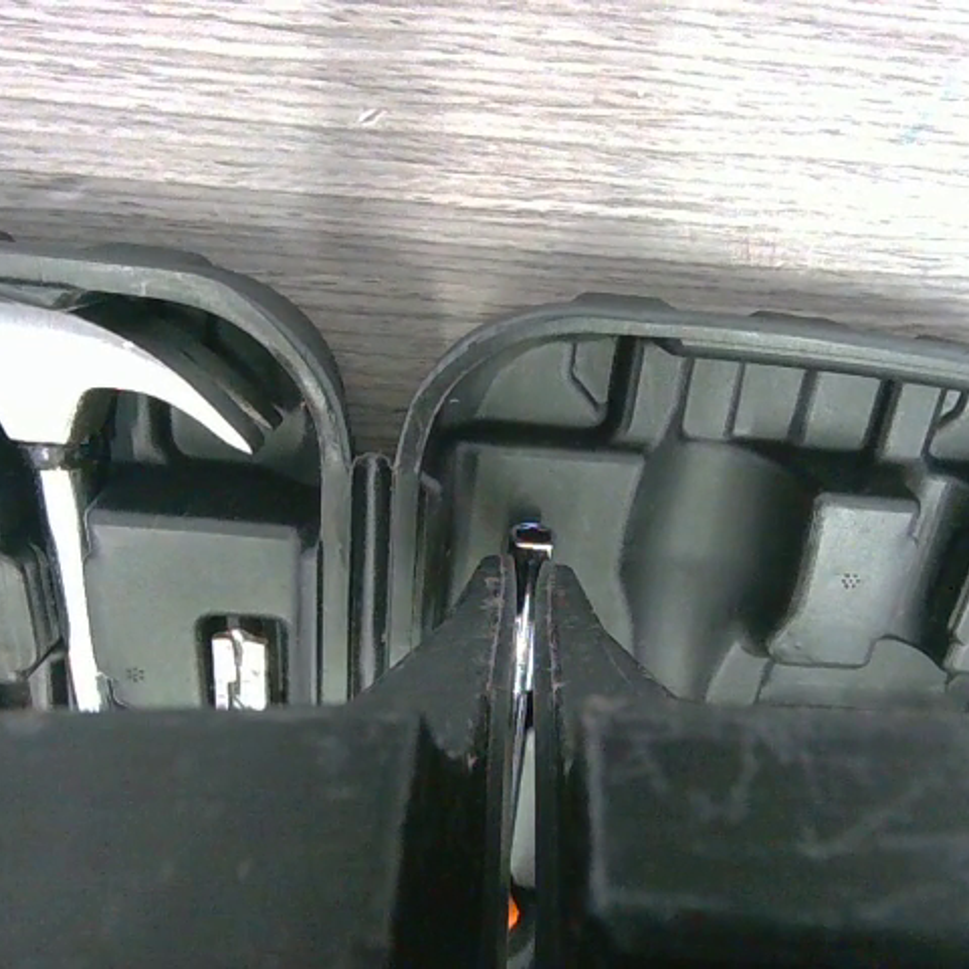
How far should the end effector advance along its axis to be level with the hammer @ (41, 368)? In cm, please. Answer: Roughly 1.1 cm.
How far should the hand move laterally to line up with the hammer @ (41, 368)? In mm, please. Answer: 75 mm to the left.
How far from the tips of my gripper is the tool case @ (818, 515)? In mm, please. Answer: Roughly 55 mm.
